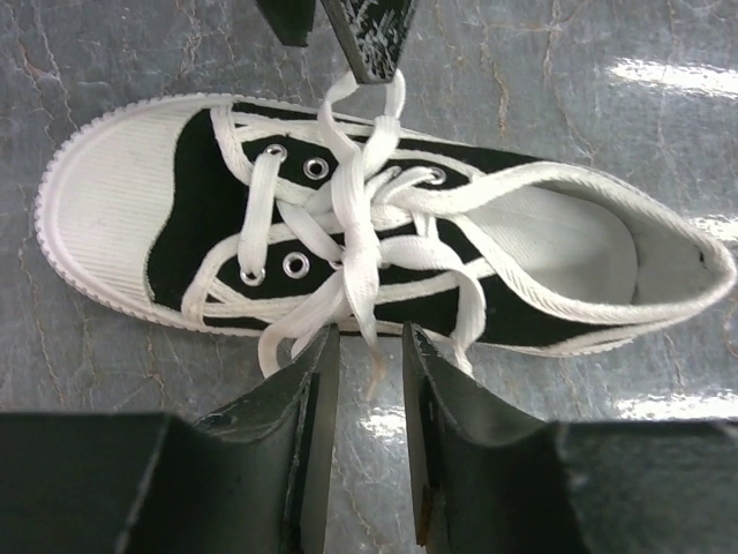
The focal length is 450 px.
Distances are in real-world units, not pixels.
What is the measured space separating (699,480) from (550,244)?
0.169 m

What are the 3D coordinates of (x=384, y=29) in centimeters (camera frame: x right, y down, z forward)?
(0.3, -7.2, 12.9)

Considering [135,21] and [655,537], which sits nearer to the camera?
[655,537]

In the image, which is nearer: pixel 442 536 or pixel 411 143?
pixel 442 536

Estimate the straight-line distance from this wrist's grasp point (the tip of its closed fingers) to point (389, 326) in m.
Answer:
0.008

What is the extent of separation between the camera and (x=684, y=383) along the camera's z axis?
0.239 metres

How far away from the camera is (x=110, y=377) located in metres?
0.190

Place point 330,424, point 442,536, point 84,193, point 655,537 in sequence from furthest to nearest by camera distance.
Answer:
point 84,193, point 330,424, point 442,536, point 655,537

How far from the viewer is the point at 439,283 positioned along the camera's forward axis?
5.54 inches

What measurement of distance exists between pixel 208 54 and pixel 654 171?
0.234m

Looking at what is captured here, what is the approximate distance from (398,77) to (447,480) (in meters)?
0.150

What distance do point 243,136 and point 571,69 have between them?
178mm

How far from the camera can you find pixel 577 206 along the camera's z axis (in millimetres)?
187

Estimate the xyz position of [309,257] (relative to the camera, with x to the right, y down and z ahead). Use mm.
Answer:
(-22, -7, 150)

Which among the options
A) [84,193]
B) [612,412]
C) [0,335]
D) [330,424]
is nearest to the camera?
[330,424]

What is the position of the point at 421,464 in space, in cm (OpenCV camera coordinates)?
(1.0, 4.1, 9.9)

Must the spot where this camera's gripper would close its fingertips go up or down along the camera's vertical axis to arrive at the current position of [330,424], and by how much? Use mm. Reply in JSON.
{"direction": "down", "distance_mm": 21}

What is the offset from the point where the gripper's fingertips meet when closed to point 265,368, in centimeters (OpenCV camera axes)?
(-4.1, 1.6, 2.4)

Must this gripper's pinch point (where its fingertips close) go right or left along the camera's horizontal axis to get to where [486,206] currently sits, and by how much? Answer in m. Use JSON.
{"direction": "right", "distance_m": 0.047}

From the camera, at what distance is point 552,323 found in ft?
0.495

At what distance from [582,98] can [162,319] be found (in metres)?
0.228

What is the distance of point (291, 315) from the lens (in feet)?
0.502

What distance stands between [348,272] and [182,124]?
3.47 inches

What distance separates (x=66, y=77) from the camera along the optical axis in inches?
7.57

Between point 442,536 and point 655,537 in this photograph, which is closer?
point 655,537

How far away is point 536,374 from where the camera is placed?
22.4cm

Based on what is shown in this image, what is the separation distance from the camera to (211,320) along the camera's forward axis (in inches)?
6.29
